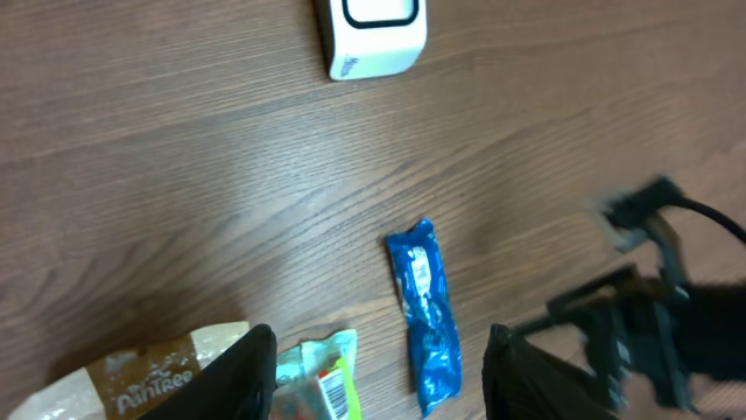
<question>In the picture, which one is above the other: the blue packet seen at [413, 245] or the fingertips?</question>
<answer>In the picture, the blue packet seen at [413, 245] is above the fingertips.</answer>
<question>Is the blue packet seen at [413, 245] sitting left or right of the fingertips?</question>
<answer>Should be right.</answer>
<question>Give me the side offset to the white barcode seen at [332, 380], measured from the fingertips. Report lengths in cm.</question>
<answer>About 3.5 centimetres left.</answer>
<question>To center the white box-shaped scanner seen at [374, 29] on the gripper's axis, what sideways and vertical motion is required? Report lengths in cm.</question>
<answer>It's 0.1 centimetres left and 6.9 centimetres up in the gripper's frame.</answer>
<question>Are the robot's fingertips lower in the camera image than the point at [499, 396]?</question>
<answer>No.</answer>
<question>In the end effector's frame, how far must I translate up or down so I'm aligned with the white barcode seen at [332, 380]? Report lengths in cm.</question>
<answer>The up/down offset of the white barcode seen at [332, 380] from the tool axis, in the gripper frame, is 19.3 centimetres down.</answer>
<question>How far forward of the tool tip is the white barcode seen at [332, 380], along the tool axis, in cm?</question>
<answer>14.9 centimetres from the fingertips.</answer>
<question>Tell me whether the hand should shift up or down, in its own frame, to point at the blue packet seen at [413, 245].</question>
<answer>In the gripper's frame, pointing straight at the blue packet seen at [413, 245] requires the gripper to move down.</answer>
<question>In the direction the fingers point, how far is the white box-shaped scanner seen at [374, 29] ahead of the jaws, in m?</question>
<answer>Approximately 0.295 metres.</answer>
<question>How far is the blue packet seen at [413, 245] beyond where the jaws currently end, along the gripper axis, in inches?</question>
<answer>10.2 inches ahead.</answer>
